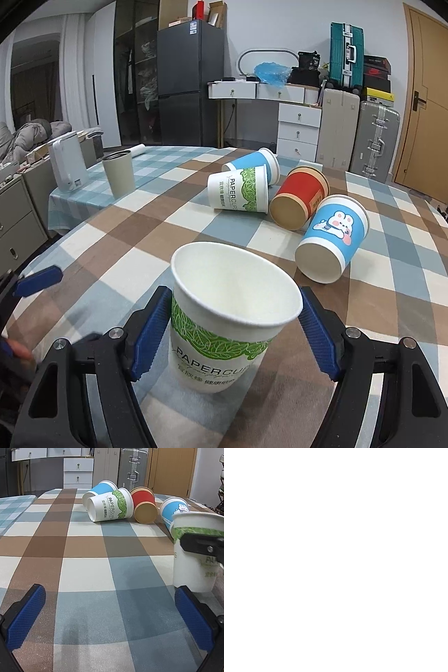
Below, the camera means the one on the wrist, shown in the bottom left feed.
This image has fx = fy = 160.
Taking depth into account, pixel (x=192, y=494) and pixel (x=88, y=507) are 332 centimetres apart.
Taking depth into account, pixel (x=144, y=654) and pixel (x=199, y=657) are 6 centimetres apart.
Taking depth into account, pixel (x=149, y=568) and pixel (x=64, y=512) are 28 centimetres apart.
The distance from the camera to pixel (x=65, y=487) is 167 centimetres.
